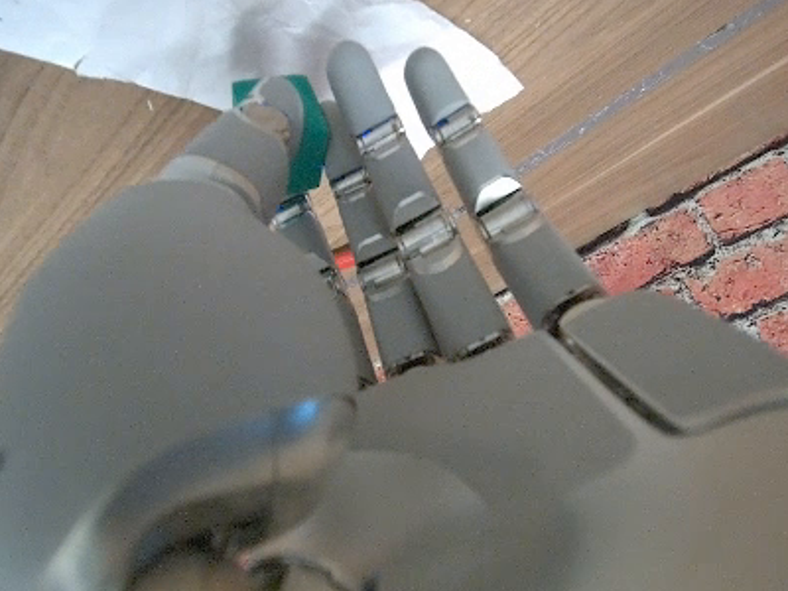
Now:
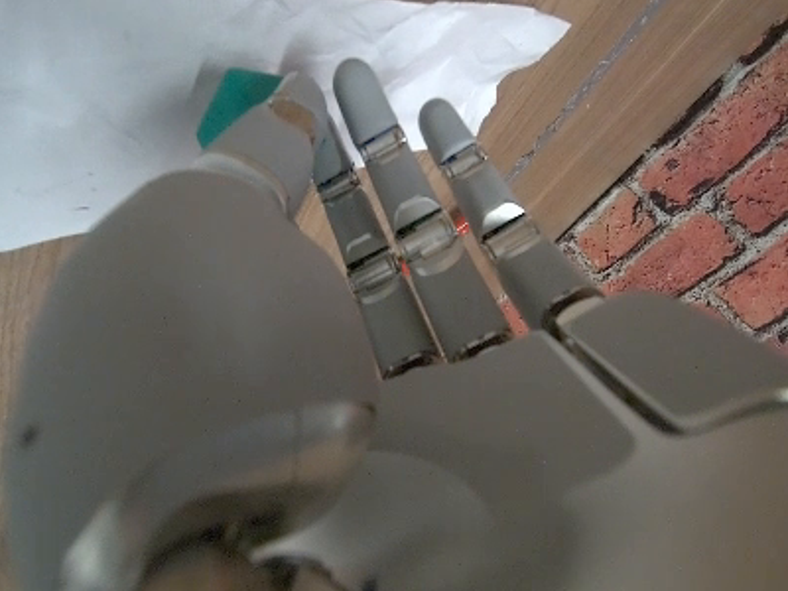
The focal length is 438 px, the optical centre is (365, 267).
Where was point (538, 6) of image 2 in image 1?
[502, 65]
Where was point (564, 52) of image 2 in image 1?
[513, 122]
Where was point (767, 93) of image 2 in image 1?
[659, 246]
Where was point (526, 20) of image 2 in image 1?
[493, 66]
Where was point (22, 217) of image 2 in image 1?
out of view
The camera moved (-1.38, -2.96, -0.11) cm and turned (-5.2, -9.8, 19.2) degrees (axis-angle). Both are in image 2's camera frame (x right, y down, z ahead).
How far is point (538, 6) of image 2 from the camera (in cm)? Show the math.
Same point in image 1: (502, 65)
Lens distortion: small, but non-square pixels can throw off triangulation
Depth ≈ 22.2 cm
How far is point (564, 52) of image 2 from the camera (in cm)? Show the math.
Same point in image 1: (513, 122)
Lens distortion: small, but non-square pixels can throw off triangulation
Depth ≈ 26.4 cm
